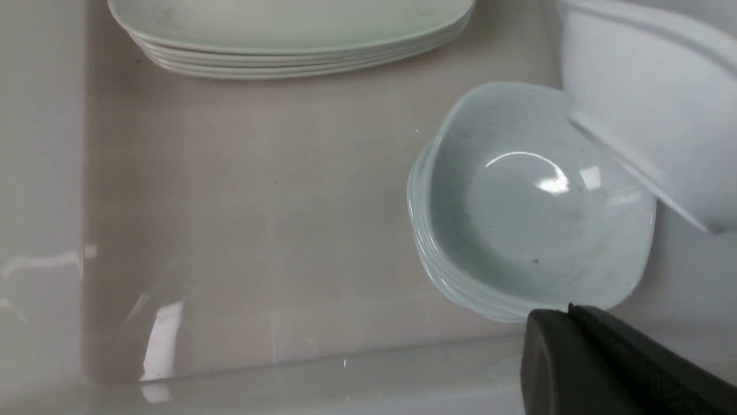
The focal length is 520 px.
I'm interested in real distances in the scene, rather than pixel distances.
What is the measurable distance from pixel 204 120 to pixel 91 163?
7.8 cm

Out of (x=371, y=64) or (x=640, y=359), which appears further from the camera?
(x=371, y=64)

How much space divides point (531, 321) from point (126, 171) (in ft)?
1.012

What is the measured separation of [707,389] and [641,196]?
22.0 cm

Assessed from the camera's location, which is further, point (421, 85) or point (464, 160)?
point (421, 85)

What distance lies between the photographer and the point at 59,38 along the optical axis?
354 millimetres

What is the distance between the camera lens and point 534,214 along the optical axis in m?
0.299

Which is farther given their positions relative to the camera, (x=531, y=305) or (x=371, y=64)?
(x=371, y=64)

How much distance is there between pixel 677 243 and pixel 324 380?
0.220m

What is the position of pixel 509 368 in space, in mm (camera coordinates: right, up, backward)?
(87, -96, -325)

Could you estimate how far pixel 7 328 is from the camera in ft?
1.024

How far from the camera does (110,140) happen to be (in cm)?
35.0

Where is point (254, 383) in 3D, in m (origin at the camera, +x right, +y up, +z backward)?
(-0.069, -0.101, -0.312)

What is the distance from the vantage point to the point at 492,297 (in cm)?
27.3

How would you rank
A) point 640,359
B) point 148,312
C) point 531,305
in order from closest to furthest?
point 640,359 → point 531,305 → point 148,312

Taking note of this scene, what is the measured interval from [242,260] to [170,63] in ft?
0.429

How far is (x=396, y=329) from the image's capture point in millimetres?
328

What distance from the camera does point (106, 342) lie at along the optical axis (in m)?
0.316

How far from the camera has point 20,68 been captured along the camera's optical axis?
0.340 m

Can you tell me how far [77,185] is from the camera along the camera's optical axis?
1.111 feet

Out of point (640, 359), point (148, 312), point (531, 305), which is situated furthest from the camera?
point (148, 312)

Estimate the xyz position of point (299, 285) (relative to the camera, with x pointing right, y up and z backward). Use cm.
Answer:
(-4.5, -4.6, -33.1)

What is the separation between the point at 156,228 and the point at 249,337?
9.2 centimetres
